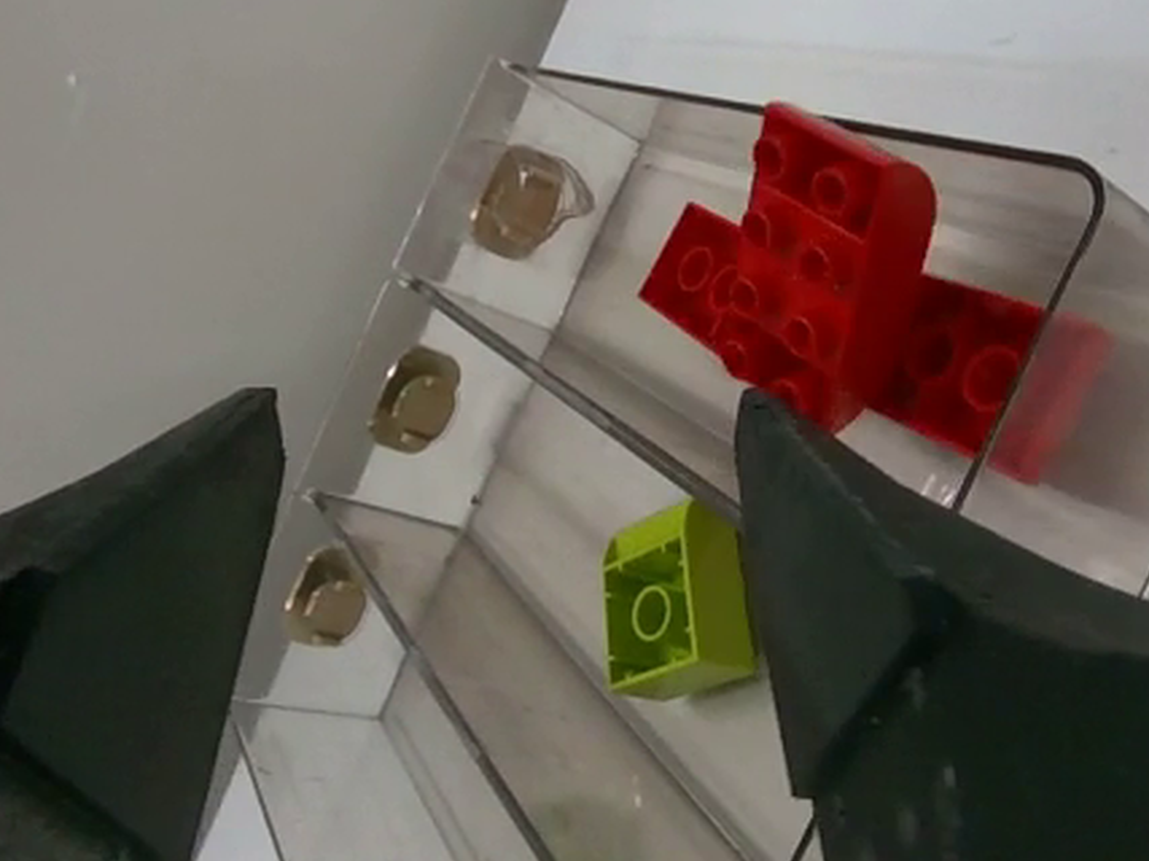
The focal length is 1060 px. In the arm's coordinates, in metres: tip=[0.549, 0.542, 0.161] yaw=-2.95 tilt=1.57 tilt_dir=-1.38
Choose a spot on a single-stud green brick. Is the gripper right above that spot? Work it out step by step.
Single-stud green brick: at (674, 566)
Spot straight below the gripper: (1021, 630)
Error right in the picture ≈ -0.074 m
Error up in the picture ≈ 0.035 m
Picture right, in the arm's axes = (cos(yaw), sin(yaw)) = (cos(-2.95), sin(-2.95)) = (-0.982, -0.190)
Picture up, in the arm's axes = (-sin(yaw), cos(yaw)) = (0.190, -0.982)
Move = error right × picture right + error up × picture up = -0.074 × (-0.982, -0.190) + 0.035 × (0.190, -0.982) = (0.079, -0.020) m
Goal = tip + move = (0.549, 0.542) + (0.079, -0.020) = (0.628, 0.522) m
Length of the move = √(0.079² + (-0.020)²) = 0.081 m
Lined up (within 0.02 m)? 0.081 ≥ 0.02, so no
